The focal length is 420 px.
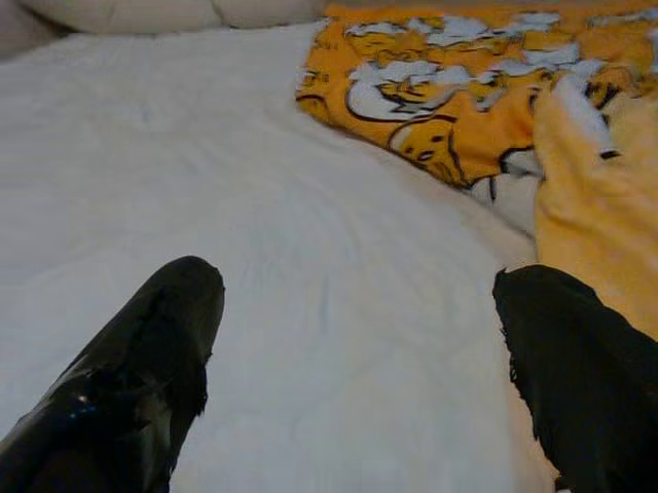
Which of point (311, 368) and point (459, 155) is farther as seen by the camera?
point (459, 155)

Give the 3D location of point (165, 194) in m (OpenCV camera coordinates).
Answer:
(-0.178, -0.054, 0.454)

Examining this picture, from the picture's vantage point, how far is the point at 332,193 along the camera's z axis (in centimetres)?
43.8

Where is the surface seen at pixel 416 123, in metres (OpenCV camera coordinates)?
(0.096, -0.130, 0.451)

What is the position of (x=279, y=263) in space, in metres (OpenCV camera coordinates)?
(-0.043, 0.017, 0.361)

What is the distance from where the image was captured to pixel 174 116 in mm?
619

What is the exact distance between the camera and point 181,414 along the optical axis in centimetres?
7.4

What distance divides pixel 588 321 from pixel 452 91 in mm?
421

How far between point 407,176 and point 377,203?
0.06 metres

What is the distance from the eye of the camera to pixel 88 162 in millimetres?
523

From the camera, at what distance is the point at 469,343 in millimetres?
289

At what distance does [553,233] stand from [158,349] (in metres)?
0.32

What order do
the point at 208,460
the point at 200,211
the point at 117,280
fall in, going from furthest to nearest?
the point at 200,211 > the point at 117,280 > the point at 208,460

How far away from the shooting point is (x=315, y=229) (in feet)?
1.29

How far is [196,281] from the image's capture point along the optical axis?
9.1 centimetres

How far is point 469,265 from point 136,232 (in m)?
0.31

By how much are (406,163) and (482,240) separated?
14.5 cm

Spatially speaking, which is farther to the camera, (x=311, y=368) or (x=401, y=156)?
(x=401, y=156)

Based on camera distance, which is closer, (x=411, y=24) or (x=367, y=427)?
(x=367, y=427)

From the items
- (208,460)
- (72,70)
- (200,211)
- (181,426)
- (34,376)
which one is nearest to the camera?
(181,426)

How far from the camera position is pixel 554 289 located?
8.5 centimetres

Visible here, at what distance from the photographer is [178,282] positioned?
8.5cm

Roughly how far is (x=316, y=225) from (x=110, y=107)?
47.2 centimetres
